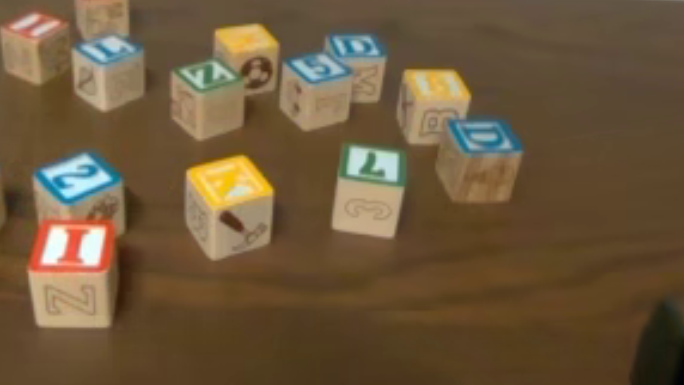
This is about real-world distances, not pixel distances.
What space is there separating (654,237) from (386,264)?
133 mm

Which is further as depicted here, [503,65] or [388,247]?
[503,65]

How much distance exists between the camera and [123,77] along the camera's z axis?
1.361ft

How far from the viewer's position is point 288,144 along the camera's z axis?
41.4 centimetres

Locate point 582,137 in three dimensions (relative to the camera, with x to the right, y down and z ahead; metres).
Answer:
(0.132, -0.032, 0.454)

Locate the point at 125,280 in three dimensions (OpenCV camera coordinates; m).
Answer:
(-0.092, 0.037, 0.322)

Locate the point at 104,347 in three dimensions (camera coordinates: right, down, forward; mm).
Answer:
(-91, 59, 293)

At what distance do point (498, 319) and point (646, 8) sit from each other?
1.243ft

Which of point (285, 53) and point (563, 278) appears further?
point (285, 53)

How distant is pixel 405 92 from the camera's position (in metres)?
0.425

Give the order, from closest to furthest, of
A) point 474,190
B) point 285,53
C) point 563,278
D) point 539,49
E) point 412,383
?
point 412,383, point 563,278, point 474,190, point 285,53, point 539,49

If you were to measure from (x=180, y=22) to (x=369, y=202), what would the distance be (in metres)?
0.234

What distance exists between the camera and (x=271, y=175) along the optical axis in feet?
1.284

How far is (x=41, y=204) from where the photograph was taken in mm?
320

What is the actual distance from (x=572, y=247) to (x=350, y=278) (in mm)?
109

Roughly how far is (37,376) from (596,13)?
0.482m

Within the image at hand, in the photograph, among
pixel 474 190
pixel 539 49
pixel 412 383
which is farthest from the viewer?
pixel 539 49

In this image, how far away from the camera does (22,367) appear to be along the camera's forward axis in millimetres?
280

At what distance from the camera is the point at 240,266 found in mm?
338

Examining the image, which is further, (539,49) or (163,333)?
(539,49)

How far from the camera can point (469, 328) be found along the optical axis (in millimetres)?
327

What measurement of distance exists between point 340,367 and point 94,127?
0.638ft

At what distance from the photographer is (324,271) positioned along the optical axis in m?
0.342
